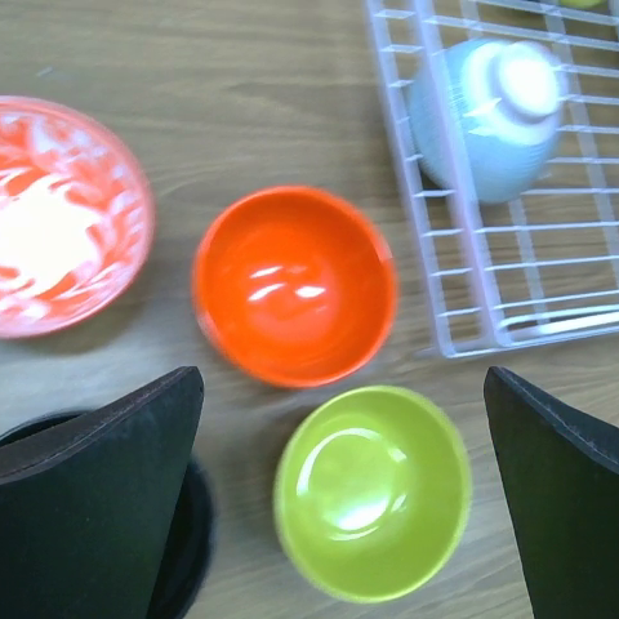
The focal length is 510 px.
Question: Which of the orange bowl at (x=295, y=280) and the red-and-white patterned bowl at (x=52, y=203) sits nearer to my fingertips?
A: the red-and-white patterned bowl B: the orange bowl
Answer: B

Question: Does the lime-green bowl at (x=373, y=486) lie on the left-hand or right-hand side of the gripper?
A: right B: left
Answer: A

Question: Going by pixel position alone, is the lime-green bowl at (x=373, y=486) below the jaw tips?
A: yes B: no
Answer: A

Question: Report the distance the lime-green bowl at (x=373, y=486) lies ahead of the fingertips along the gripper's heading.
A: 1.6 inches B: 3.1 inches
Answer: A

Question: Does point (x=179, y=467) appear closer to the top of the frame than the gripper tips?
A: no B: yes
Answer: A

